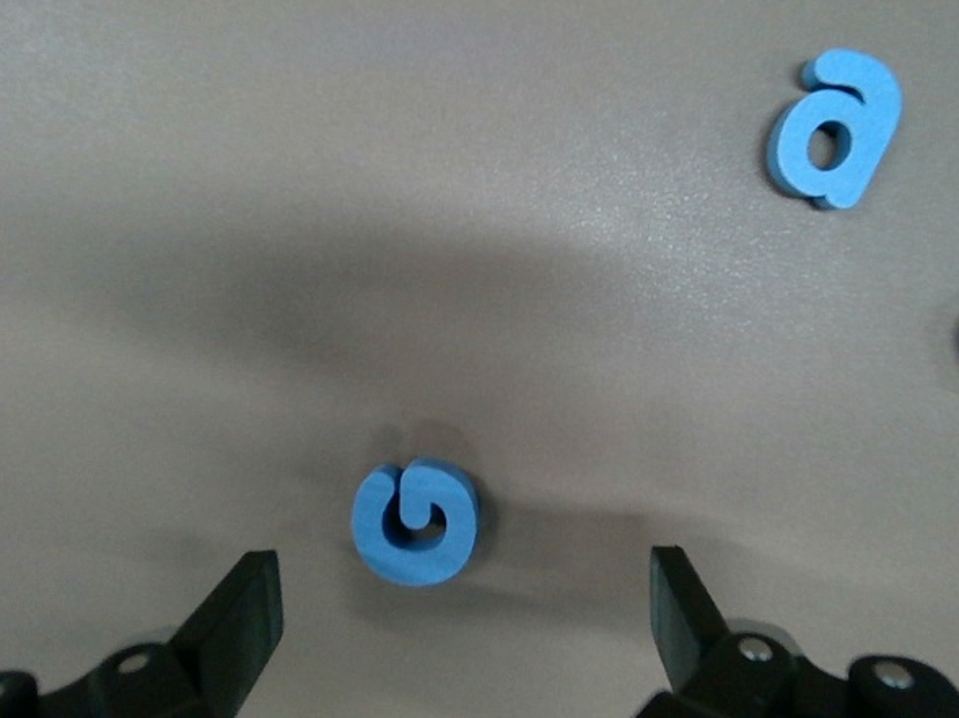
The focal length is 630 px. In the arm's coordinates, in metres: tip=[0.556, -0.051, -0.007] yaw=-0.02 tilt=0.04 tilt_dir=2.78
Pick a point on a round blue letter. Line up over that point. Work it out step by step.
Round blue letter: pixel (414, 520)
Spot straight below the gripper: (466, 559)
Gap right in the picture ≈ -0.012 m
Gap up in the picture ≈ 0.014 m
Picture right, in the arm's axes = (cos(yaw), sin(yaw)) = (cos(-0.02), sin(-0.02)) = (1.000, -0.020)
Picture up, in the arm's axes = (-sin(yaw), cos(yaw)) = (0.020, 1.000)
Move = gap right · picture right + gap up · picture up = -0.012 · (1.000, -0.020) + 0.014 · (0.020, 1.000) = (-0.012, 0.014) m
Goal = tip + move = (0.556, -0.051) + (-0.012, 0.014) = (0.544, -0.037) m
Length of the move = √((-0.012)² + 0.014²) = 0.018 m
Lined up to begin with (within 0.02 m)? 0.018 < 0.02, so yes
